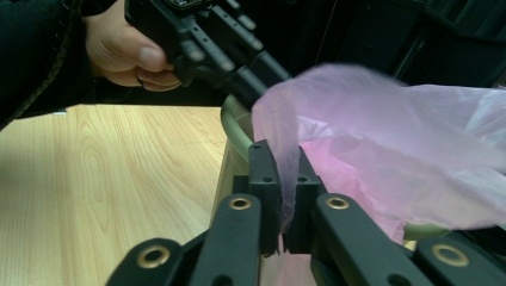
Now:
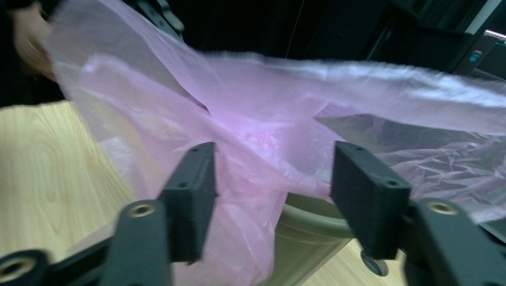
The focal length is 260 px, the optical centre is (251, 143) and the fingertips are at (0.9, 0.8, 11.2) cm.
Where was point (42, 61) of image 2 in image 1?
[110, 60]
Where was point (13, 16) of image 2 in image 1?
[87, 21]
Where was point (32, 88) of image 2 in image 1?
[96, 86]
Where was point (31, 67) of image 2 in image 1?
[98, 67]
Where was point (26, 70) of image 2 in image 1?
[95, 73]
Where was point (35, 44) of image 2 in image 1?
[107, 45]
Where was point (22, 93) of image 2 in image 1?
[87, 90]
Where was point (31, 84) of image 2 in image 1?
[94, 83]
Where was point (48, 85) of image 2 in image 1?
[108, 84]
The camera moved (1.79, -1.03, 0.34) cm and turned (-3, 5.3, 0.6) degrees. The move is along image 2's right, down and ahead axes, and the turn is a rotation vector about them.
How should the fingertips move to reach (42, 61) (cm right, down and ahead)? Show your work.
Match in image 1: (110, 60)
Lens distortion: too large to triangulate
Depth ≈ 20.3 cm
Right of the camera ≈ -16.6 cm
Down from the camera ≈ -6.5 cm
Offset = (right, down, depth) - fingertips = (-16.6, -6.5, 20.3) - (0.9, 0.8, 11.2) = (-17.5, -7.3, 9.1) cm
Between the fingers? no
